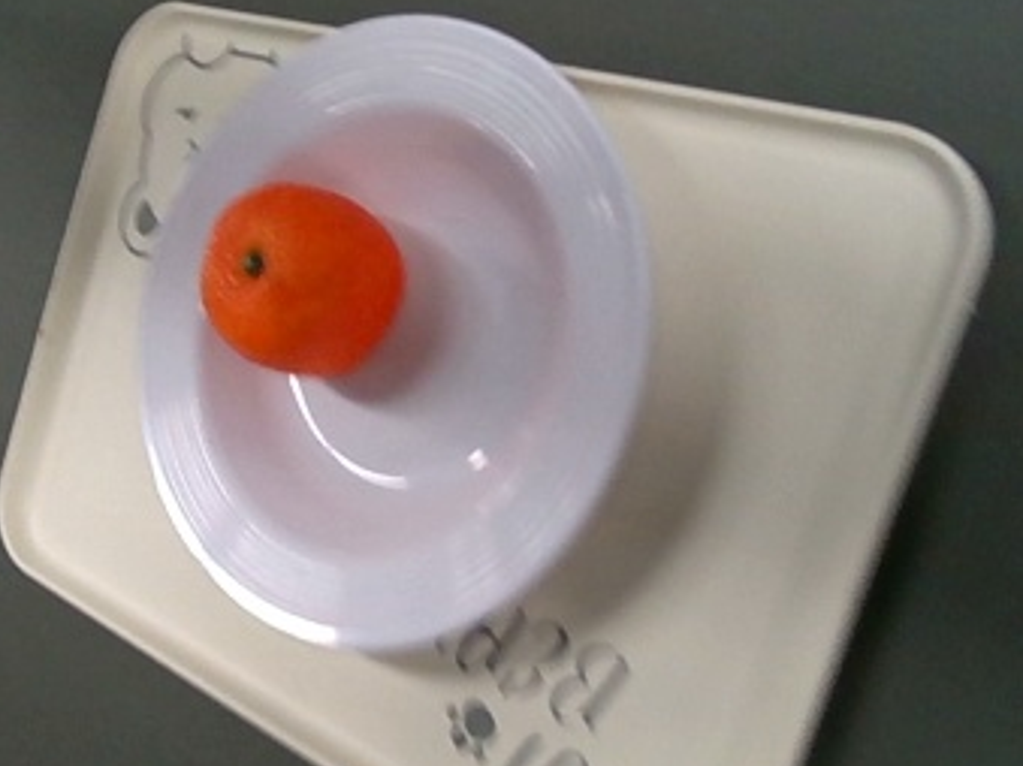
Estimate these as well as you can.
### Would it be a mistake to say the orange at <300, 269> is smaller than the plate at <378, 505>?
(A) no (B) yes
A

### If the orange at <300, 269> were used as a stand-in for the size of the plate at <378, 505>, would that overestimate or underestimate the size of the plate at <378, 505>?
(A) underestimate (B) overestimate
A

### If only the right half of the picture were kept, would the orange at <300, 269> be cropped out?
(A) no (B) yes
B

